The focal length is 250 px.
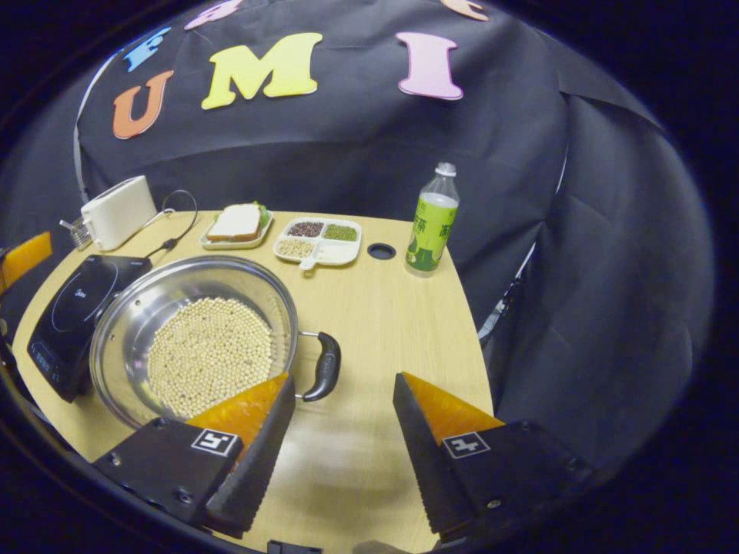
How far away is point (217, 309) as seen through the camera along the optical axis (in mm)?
296

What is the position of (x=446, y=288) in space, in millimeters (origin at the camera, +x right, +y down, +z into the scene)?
(133, 21, 413)

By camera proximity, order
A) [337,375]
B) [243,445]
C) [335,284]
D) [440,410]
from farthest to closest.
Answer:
[335,284] → [337,375] → [440,410] → [243,445]

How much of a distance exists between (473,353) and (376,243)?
0.992 ft

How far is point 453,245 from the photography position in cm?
75.2

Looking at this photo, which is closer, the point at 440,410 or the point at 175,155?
the point at 440,410

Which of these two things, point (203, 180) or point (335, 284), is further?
point (203, 180)

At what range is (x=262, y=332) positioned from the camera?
28.1 centimetres

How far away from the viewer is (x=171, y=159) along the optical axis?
20.07 inches

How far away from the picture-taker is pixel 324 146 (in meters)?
0.561

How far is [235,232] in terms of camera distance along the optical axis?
1.396 feet

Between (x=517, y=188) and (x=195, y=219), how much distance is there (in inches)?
35.77

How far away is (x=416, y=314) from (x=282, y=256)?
0.824ft

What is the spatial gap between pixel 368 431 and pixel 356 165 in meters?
0.651

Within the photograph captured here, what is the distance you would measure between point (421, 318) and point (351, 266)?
0.533 feet

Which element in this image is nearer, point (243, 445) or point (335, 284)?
point (243, 445)

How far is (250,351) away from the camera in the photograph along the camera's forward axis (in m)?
0.261

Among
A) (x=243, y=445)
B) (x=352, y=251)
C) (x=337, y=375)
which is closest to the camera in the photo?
(x=243, y=445)

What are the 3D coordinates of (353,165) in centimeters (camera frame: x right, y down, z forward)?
(-3.6, -33.8, 60.2)

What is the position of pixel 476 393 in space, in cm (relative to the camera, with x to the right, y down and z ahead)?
(13.9, 16.5, 26.1)

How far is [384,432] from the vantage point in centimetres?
21.7

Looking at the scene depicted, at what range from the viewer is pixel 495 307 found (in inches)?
37.38

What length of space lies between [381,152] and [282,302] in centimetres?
52.9
